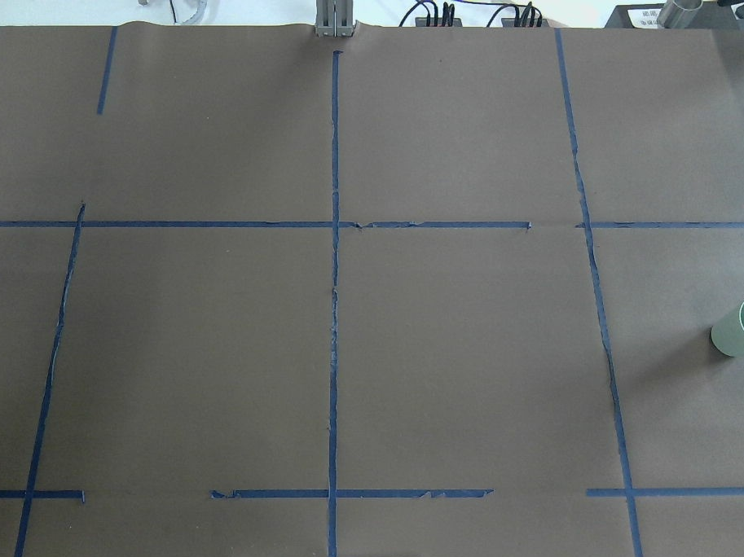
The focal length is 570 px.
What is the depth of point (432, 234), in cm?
89.4
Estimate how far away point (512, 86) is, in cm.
99.5
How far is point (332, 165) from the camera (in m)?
0.935
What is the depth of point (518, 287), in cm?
86.2
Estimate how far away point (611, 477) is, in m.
0.765
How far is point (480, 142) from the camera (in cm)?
95.5
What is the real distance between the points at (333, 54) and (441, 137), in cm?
25.2
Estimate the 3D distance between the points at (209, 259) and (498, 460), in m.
0.512
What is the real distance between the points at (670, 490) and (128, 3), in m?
1.319
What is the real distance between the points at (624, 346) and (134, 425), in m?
0.707
